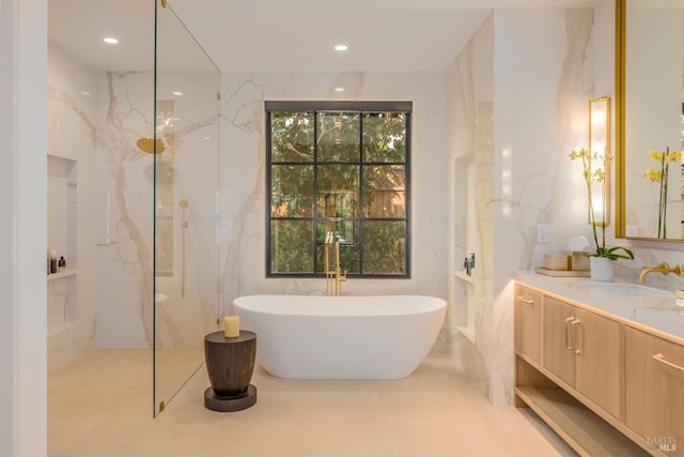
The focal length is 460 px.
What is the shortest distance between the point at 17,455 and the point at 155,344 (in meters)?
1.35

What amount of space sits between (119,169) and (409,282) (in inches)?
120

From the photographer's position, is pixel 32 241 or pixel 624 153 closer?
pixel 32 241

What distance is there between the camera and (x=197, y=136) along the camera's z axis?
3730 mm

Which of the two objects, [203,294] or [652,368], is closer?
[652,368]

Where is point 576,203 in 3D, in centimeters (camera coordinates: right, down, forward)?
(163, -17, 318)

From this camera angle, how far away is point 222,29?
3.53 m

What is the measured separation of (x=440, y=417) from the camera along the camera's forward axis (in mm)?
2945

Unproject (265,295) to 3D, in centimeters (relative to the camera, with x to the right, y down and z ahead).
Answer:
(-70, 62, 420)

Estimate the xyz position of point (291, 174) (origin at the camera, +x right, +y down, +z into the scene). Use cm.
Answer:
(-51, -54, 464)

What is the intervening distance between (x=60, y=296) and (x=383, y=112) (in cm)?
340

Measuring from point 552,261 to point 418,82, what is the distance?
2331 millimetres

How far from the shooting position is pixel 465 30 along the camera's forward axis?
3.51m

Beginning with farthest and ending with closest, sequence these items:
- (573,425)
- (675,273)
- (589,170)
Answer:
(589,170) > (573,425) > (675,273)

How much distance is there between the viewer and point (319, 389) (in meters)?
3.43

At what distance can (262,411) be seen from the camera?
3.02 m

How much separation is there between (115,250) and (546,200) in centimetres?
386

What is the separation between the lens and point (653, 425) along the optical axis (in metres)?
1.72

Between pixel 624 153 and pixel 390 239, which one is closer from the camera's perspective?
pixel 624 153

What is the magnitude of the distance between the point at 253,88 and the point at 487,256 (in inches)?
109

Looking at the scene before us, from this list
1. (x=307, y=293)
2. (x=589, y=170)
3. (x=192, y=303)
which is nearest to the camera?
(x=589, y=170)

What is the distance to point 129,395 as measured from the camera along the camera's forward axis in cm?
335

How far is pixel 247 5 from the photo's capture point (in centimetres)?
315
